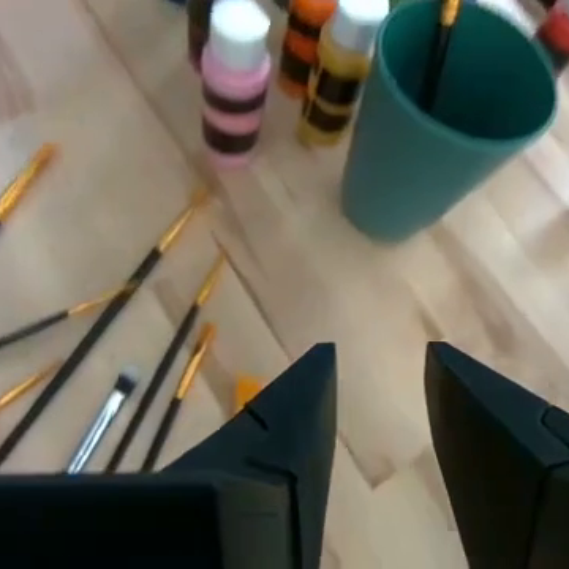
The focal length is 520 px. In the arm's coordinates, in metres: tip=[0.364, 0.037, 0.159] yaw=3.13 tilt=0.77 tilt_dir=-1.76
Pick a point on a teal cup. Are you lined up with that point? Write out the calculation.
Teal cup: pixel (421, 158)
Where the gripper would land if lowered vertically: (304, 442)
Offset right in the image ≈ 0.035 m
Offset up in the image ≈ 0.108 m
Image right, in the arm's axes = (cos(yaw), sin(yaw)) = (cos(3.13), sin(3.13)) = (-1.000, 0.012)
Image up, in the arm's axes = (-sin(yaw), cos(yaw)) = (-0.012, -1.000)
Move = offset right × image right + offset up × image up = 0.035 × (-1.000, 0.012) + 0.108 × (-0.012, -1.000) = (-0.036, -0.108) m
New position = tip + move = (0.364, 0.037) + (-0.036, -0.108) = (0.328, -0.071) m
Length of the move = √((-0.036)² + (-0.108)²) = 0.114 m
Lined up (within 0.02 m)? 0.114 ≥ 0.02, so no
